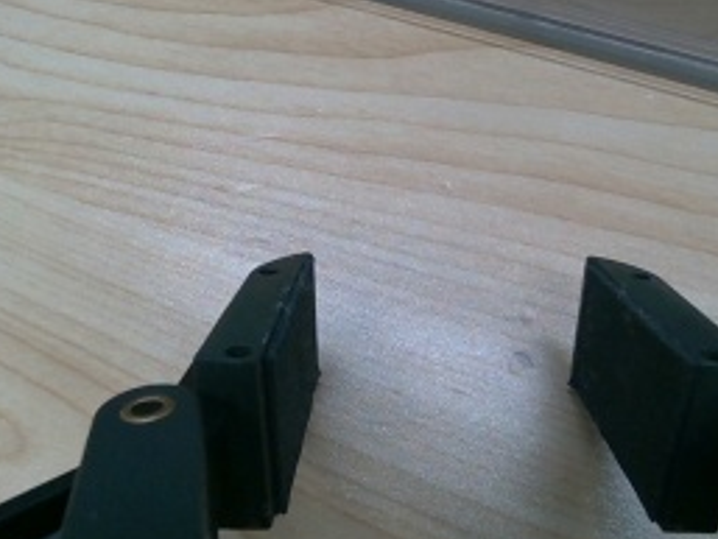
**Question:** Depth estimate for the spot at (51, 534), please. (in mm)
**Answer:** 63 mm.

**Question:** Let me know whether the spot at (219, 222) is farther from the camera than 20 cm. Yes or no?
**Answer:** No.

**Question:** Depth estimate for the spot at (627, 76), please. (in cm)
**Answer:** 14.5 cm.

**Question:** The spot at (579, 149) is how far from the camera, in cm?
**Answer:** 13.4 cm.

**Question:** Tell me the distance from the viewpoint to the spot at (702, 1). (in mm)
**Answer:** 156 mm.

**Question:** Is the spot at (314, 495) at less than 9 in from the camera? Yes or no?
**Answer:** Yes.

